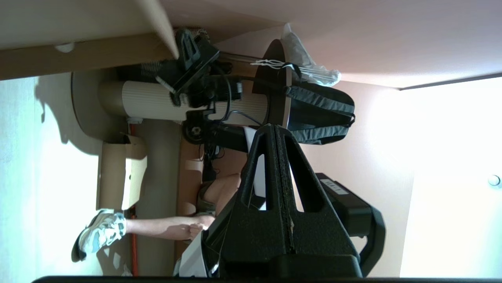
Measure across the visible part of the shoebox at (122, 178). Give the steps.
True span ≈ 32.9 cm
Opposite edges: (120, 209), (125, 135)
Span in the image = √((125 - 120)² + (209 - 135)²) = 74 px
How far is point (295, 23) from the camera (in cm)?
94.9
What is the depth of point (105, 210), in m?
1.039
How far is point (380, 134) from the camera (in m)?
1.884
